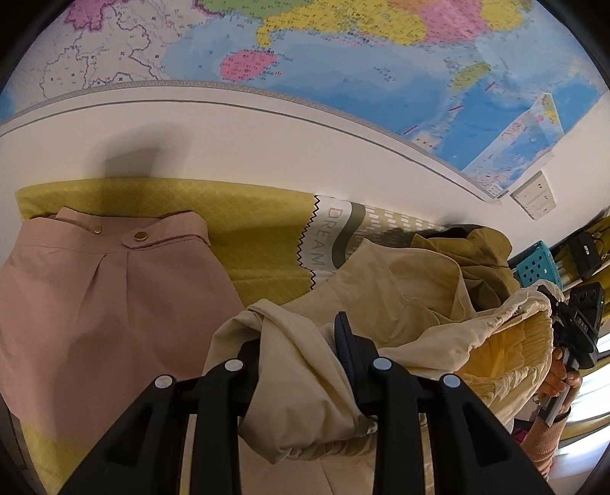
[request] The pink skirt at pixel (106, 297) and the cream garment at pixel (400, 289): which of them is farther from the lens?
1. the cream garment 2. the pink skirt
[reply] 1
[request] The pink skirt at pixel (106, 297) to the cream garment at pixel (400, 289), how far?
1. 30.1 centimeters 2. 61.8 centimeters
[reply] 1
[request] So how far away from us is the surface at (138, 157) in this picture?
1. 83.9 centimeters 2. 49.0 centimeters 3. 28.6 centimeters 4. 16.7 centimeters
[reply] 4
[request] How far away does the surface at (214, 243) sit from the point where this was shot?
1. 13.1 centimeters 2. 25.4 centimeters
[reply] 2
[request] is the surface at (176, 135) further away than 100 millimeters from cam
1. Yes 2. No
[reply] 1
